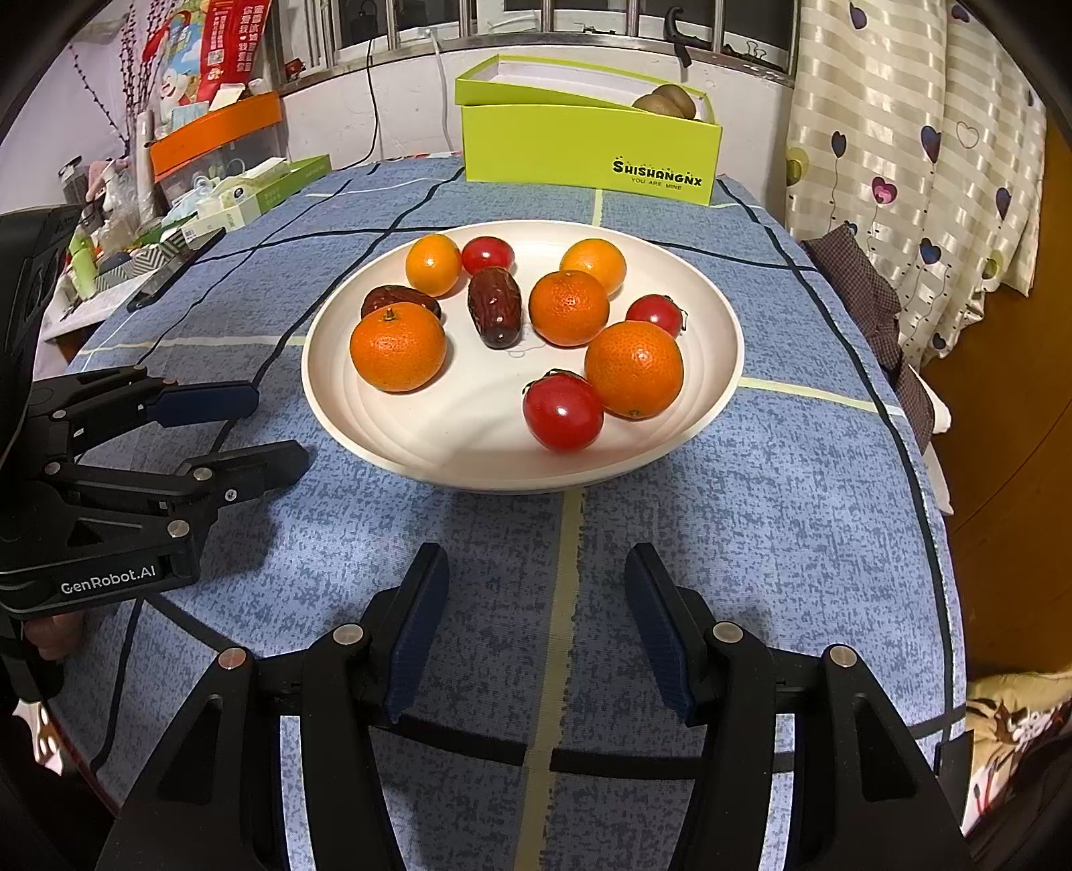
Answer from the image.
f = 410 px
Prompt: Along the viewing direction, how far away is the white plate at (459, 431)? Use cm.
Response: 15.4 centimetres

Prompt: distance camera the orange at (634, 367)
Use cm.
Response: 13.2 centimetres

Prompt: 1.1 centimetres wide hole, the tomato at (563, 409) pass or not
Yes or no?
Response: No

Prompt: Of the tomato at (563, 409) and the lime-green box at (537, 119), which sits deeper in the scene?
Response: The lime-green box

Prompt: How far are the lime-green box at (537, 119) and the orange at (634, 367) from each other? Use cm.
Response: 35.7 centimetres

